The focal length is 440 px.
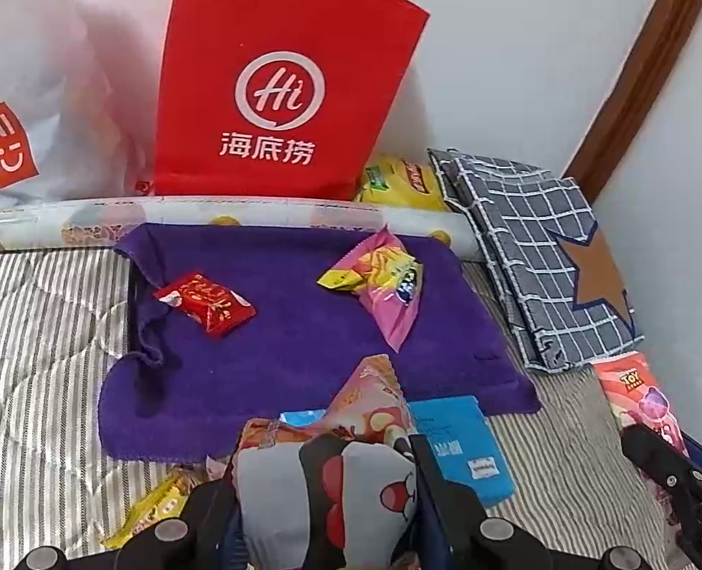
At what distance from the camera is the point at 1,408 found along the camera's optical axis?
0.246 metres

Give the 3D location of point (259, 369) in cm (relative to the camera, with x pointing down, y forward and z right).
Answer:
(6.7, 34.4, -7.3)

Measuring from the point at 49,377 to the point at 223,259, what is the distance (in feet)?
0.643

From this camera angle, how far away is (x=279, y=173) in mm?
459

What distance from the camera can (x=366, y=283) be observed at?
40.6 centimetres

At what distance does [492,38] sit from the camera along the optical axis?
20.38 inches

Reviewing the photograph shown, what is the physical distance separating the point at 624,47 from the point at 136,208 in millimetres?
761

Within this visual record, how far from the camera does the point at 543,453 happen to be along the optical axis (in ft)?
1.241

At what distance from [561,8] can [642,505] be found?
25.79 inches

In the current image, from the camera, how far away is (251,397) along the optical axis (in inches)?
12.73

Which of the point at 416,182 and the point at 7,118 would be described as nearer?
the point at 7,118

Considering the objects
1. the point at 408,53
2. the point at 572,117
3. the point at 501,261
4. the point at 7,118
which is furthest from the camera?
the point at 572,117

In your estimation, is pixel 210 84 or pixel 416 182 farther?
pixel 416 182

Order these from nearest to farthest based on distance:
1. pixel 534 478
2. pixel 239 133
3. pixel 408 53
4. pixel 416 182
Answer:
pixel 534 478, pixel 408 53, pixel 239 133, pixel 416 182

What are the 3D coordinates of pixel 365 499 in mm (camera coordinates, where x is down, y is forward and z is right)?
(43, 81, 3)

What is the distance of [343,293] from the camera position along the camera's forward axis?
1.429 feet

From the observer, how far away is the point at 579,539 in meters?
0.317

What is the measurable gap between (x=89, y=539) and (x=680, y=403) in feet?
2.541

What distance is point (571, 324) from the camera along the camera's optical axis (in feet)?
1.631

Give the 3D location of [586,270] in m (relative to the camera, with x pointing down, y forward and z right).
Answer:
(-0.029, 0.572, 0.339)

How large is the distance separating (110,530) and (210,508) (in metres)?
0.220

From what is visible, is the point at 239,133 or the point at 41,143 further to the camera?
the point at 239,133

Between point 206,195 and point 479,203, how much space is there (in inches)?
12.20
